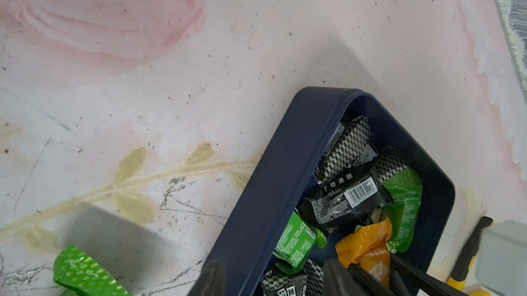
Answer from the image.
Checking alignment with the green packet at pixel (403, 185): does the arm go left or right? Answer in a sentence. Relative to the end effector, the green packet at pixel (403, 185) falls on the right.
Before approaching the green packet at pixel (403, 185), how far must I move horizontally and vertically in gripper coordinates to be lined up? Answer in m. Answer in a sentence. To center the green packet at pixel (403, 185) on the tool axis, the gripper moves 0.132 m to the right and 0.087 m down.
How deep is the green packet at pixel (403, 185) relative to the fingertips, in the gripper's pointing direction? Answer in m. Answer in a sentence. Along the gripper's pointing direction, the green packet at pixel (403, 185) lies ahead of the fingertips by 0.157 m.
